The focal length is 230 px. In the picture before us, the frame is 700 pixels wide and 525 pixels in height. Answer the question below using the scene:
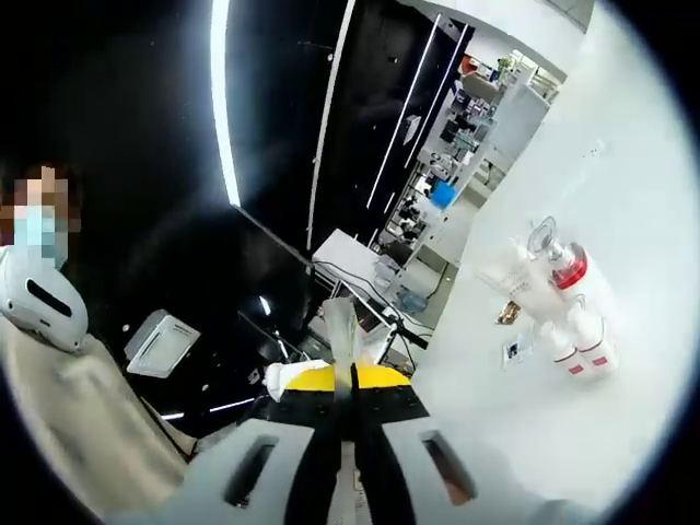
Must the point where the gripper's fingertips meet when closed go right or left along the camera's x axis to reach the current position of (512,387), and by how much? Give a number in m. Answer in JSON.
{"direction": "right", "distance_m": 0.228}

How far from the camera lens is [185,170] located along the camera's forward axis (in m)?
1.567

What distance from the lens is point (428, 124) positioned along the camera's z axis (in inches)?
183.43

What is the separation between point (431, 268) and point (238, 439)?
13.066 ft

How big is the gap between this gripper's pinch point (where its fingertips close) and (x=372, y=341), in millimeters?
747

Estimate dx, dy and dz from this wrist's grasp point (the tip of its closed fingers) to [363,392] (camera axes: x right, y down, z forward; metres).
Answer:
(-0.005, -0.004, -0.048)

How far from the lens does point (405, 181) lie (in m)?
5.609

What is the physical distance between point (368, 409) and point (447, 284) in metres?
3.613

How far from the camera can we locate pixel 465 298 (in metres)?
0.641

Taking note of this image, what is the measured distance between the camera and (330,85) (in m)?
2.162

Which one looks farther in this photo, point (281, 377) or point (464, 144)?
point (464, 144)

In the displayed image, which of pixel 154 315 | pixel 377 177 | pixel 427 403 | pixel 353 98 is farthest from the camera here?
pixel 377 177

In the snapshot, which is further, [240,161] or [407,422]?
[240,161]

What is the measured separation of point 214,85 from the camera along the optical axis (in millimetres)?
1062

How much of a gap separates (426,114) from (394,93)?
1617 millimetres

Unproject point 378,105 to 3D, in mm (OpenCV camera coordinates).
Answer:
(530, -2725, 3327)

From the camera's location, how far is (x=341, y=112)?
2.839 m

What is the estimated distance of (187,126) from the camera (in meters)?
1.309

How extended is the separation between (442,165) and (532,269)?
5.696 metres

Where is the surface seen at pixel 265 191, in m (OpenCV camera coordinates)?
(-1.070, -0.896, 2.731)

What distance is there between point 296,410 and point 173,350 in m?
3.221

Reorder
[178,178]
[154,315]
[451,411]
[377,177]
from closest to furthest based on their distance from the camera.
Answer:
[451,411] < [178,178] < [154,315] < [377,177]

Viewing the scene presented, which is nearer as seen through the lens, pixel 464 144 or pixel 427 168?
pixel 464 144

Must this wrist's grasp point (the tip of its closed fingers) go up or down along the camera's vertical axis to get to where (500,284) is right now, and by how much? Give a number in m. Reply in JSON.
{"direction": "up", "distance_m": 0.033}

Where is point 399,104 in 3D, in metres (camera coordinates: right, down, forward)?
(1.018, -3.131, 3.727)

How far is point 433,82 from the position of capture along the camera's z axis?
3823 mm

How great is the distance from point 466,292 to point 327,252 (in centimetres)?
442.5
